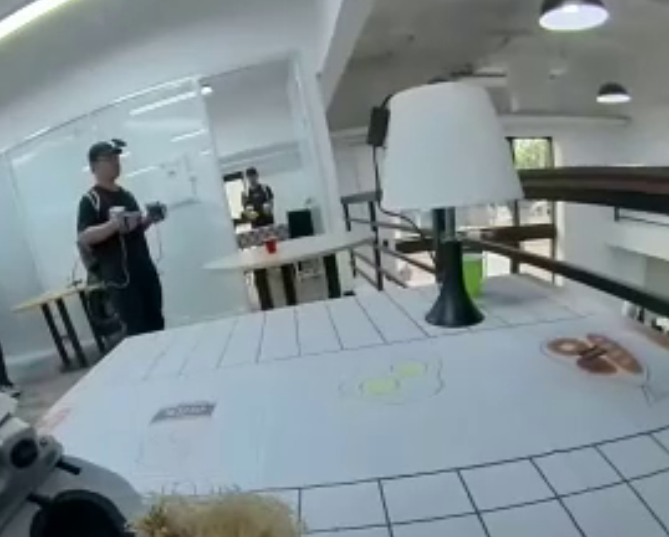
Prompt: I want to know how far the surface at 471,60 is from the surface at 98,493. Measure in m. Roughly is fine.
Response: 6.51 meters

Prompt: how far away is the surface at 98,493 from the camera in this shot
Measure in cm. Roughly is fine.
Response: 16 centimeters

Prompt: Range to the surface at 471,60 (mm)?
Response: 5464 millimeters

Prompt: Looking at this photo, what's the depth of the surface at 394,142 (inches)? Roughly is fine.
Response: 23 inches

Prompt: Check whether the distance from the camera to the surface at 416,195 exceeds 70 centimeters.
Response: no

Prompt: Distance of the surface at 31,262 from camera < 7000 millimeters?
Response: yes

